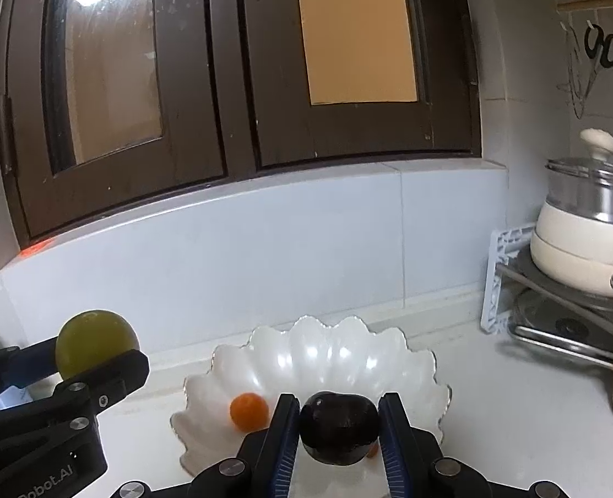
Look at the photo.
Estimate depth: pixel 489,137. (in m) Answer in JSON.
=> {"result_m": 0.479}
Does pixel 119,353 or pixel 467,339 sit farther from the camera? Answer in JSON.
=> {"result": "pixel 467,339"}
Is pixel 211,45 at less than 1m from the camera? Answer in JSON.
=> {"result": true}
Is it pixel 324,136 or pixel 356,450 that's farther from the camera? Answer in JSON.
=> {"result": "pixel 324,136"}
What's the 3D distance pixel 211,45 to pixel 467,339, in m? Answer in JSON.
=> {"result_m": 0.571}
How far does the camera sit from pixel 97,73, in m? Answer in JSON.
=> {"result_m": 0.384}
